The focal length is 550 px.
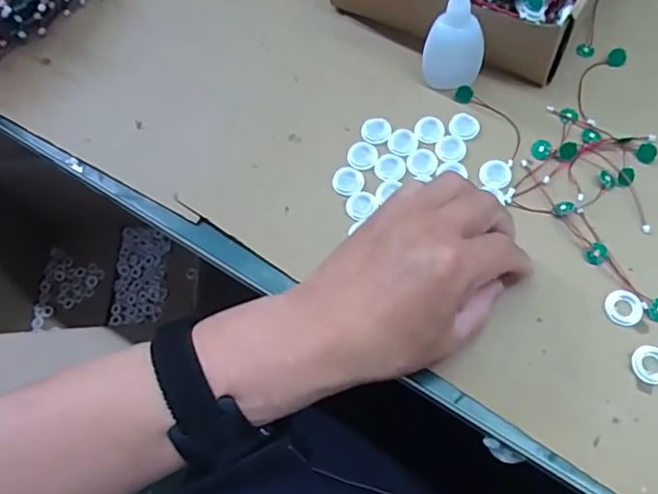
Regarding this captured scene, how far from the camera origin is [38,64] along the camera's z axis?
0.495 m

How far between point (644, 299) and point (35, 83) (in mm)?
505

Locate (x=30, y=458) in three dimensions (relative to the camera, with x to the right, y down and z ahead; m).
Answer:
(-0.134, 0.095, 0.266)

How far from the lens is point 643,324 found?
34.2cm

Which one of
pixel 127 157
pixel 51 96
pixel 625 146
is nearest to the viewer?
pixel 625 146

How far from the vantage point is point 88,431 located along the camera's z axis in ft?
0.898

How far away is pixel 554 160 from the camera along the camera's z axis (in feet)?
1.305

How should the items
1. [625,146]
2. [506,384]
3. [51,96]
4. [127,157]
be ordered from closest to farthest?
[506,384]
[625,146]
[127,157]
[51,96]

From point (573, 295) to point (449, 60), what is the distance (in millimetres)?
194

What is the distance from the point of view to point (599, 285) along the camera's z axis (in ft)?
1.172

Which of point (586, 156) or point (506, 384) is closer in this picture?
point (506, 384)

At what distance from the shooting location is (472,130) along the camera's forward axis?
41.6cm

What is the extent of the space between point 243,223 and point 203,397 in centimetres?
15.3

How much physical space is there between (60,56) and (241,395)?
37.9cm

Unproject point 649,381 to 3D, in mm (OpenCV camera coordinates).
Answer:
(198, 83, 328)

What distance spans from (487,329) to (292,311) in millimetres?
131

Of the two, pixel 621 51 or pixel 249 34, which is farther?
pixel 249 34

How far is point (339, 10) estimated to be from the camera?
0.488m

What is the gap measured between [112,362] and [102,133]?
24.4cm

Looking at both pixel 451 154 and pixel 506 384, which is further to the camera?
pixel 451 154

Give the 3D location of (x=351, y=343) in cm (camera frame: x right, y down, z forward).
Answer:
(1.2, 5.0, 29.0)

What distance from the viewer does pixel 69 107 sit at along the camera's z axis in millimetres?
476

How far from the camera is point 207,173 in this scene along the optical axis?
42.7 cm
